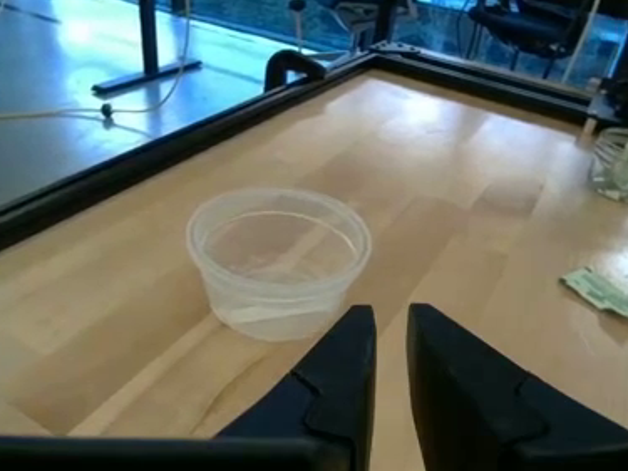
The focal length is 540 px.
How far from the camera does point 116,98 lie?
2.89 meters

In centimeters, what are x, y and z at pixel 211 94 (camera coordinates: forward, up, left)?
(307.2, 79.4, 57.4)

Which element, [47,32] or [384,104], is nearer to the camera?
[384,104]

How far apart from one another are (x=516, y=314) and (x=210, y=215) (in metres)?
0.21

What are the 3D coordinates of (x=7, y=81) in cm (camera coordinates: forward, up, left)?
(292.1, 82.5, 163.9)

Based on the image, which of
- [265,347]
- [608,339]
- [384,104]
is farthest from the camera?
[384,104]

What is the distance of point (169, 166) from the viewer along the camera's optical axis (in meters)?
0.48

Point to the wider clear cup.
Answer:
[277, 258]

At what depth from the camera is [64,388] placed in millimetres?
277

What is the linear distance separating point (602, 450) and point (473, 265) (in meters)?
0.38

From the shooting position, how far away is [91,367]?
0.951 feet

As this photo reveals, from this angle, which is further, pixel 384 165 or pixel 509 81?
pixel 509 81

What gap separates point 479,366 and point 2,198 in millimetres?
2250

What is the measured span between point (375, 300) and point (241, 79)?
3164 millimetres

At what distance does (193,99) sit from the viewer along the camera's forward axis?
2992mm

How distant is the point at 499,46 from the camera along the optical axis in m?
3.04

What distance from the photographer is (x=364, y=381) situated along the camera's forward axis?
0.07 meters

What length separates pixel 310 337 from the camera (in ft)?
1.06
